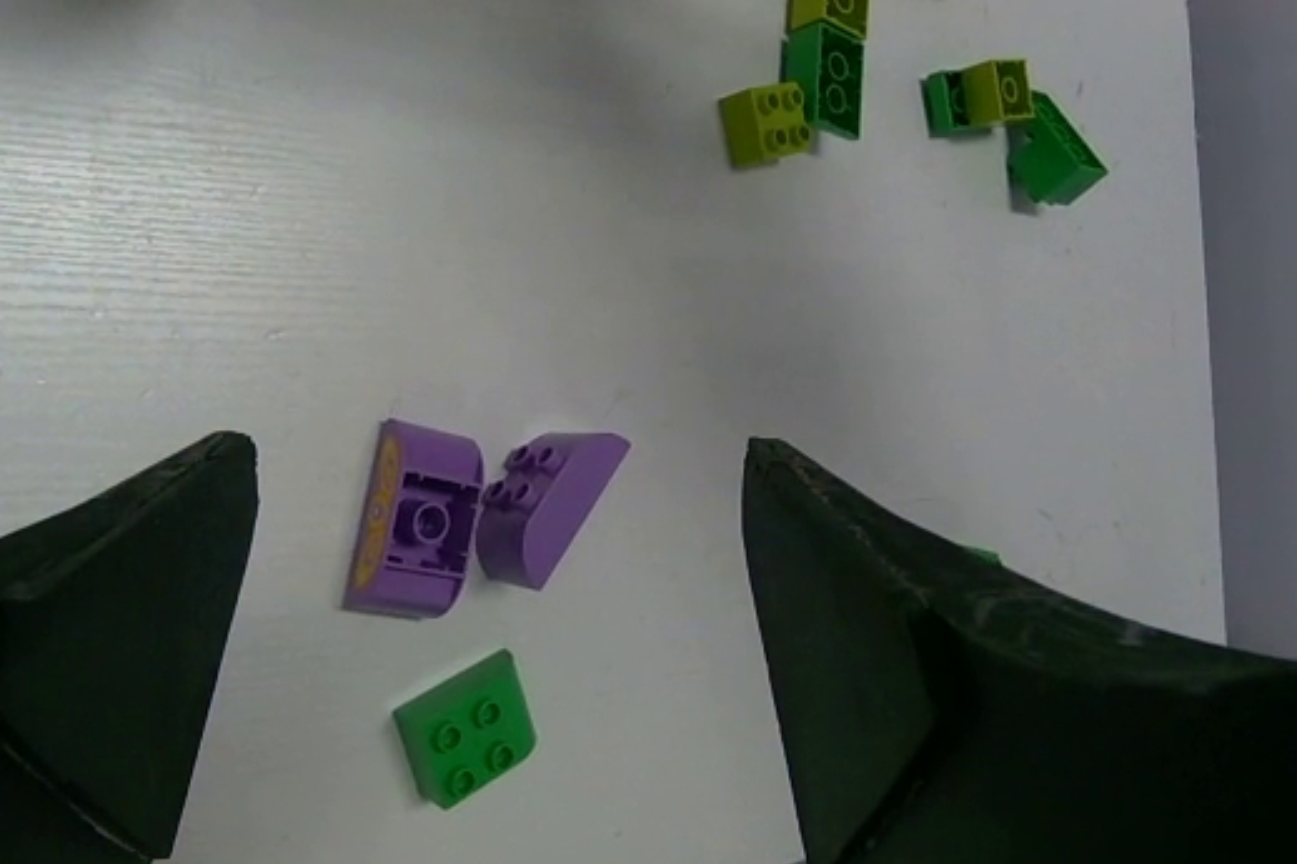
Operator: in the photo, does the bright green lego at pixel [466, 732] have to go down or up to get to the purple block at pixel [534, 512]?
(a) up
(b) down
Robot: a
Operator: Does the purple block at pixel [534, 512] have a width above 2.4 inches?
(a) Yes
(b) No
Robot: b
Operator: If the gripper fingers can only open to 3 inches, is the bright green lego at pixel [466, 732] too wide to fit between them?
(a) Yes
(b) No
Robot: b
